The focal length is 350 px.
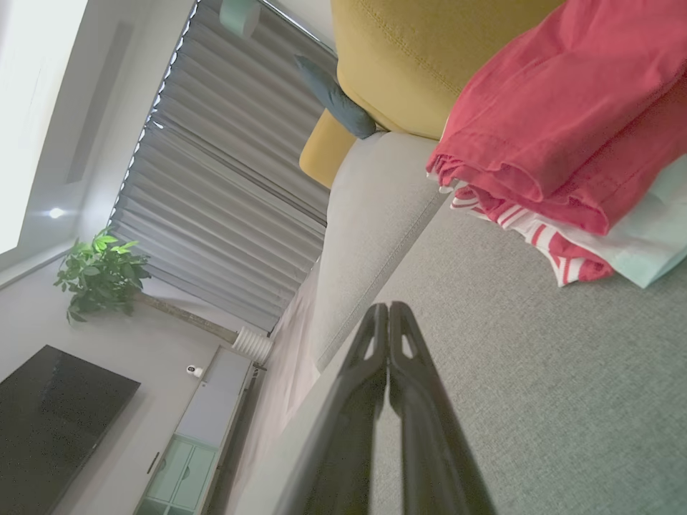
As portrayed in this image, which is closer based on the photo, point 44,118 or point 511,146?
point 511,146

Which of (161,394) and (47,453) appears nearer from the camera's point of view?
(47,453)

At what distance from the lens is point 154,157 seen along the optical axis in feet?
12.329

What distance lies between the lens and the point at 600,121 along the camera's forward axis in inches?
5.76

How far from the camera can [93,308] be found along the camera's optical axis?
3.250 metres

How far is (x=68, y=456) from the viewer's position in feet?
7.017

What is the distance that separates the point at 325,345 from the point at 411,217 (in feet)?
1.056

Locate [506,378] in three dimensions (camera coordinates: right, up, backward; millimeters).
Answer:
(95, -70, -191)

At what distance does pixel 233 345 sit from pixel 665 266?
3.653 metres

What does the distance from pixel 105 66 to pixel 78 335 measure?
223.1cm

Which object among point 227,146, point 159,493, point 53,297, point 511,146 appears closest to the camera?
point 511,146

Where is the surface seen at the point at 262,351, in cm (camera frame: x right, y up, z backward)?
(-79.8, -93.8, -355.9)

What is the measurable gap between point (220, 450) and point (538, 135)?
9.109 ft

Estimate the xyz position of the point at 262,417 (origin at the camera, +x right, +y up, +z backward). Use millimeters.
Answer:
(-571, -1130, -2486)

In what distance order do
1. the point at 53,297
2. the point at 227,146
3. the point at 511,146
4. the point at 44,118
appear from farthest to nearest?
the point at 227,146 → the point at 53,297 → the point at 44,118 → the point at 511,146

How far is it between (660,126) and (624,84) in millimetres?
25

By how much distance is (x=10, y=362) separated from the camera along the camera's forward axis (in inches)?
99.36

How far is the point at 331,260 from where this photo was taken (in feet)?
3.227

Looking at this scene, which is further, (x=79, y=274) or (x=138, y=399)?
(x=79, y=274)

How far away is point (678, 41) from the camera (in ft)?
0.433

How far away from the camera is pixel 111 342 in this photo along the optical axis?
10.119 ft

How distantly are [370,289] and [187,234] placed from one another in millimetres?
3747

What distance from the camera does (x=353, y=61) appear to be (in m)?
0.829
